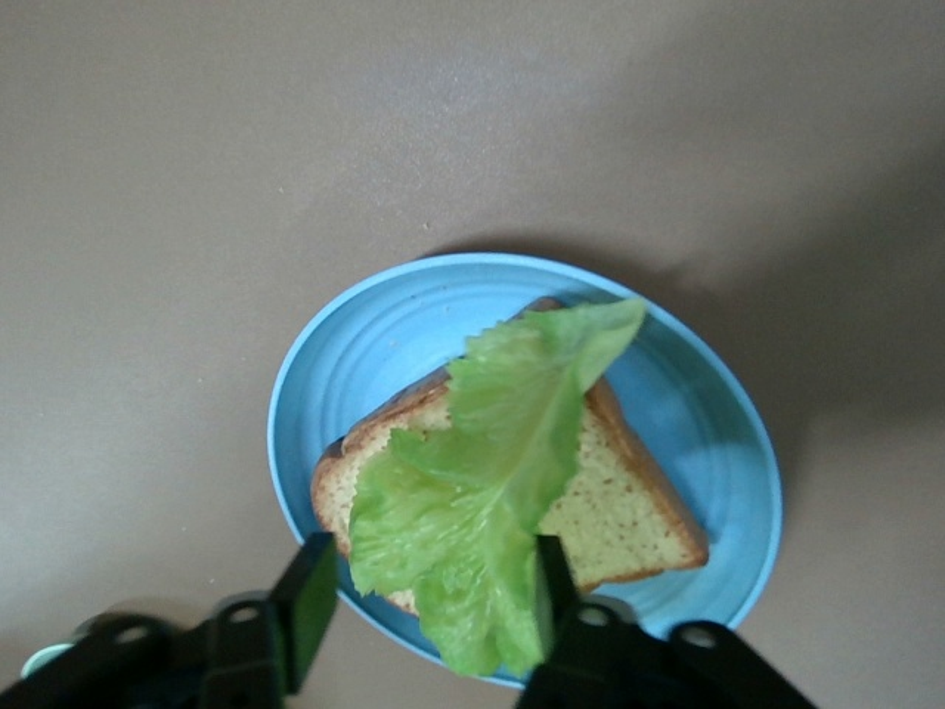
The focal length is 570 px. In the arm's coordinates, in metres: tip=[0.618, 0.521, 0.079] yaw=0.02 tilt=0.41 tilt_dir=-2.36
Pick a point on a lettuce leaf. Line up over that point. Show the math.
Lettuce leaf: at (451, 501)
Spot straight below the gripper: (459, 522)
Gap right in the picture ~ -0.004 m
Gap up in the picture ~ 0.005 m
Picture right, in the arm's axes = (cos(yaw), sin(yaw)) = (cos(0.02), sin(0.02)) = (1.000, 0.020)
Picture up, in the arm's axes = (-sin(yaw), cos(yaw)) = (-0.020, 1.000)
Move = gap right * picture right + gap up * picture up = -0.004 * (1.000, 0.020) + 0.005 * (-0.020, 1.000) = (-0.004, 0.005) m
Target = tip + move = (0.618, 0.521) + (-0.004, 0.005) = (0.614, 0.526) m
Distance to move = sqrt((-0.004)**2 + 0.005**2) = 0.006 m
Lined up before moving (within 0.02 m)? 0.006 < 0.02, so yes
